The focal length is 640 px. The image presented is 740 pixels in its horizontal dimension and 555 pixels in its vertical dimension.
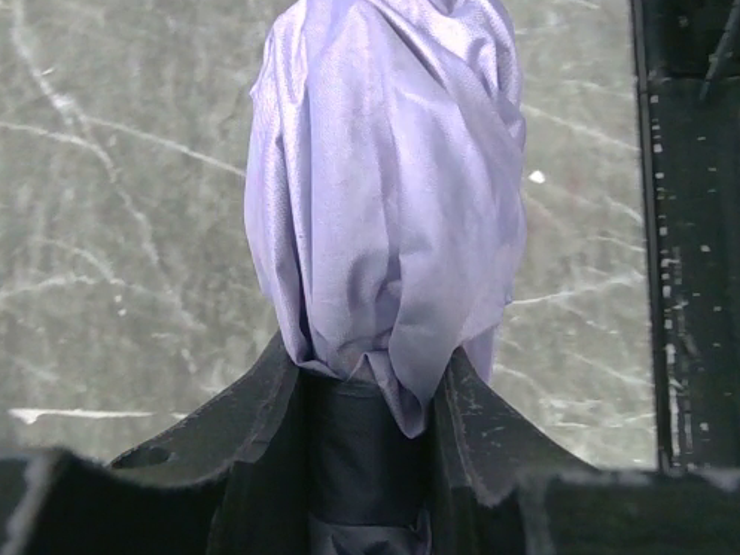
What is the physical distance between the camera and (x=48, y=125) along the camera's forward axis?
0.498 metres

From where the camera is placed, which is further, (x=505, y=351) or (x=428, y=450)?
(x=505, y=351)

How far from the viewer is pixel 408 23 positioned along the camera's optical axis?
10.6cm

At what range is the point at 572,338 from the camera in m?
0.421

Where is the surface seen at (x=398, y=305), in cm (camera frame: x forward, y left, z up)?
(10.7, -0.5, -0.5)

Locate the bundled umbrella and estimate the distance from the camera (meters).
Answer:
(387, 171), 0.102 meters

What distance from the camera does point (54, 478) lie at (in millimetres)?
39

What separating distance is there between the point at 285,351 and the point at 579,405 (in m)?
0.335

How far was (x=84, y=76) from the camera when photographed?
1.656ft

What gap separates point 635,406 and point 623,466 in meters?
0.038

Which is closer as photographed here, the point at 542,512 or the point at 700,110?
the point at 542,512

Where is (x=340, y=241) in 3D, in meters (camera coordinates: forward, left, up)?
(0.103, 0.005, 0.006)

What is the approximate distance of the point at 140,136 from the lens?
48.8 centimetres

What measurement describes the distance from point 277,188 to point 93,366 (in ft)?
1.285

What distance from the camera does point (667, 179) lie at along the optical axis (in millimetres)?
437

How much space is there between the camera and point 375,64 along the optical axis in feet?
0.332

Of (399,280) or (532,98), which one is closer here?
(399,280)

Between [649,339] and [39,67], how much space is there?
0.498 meters
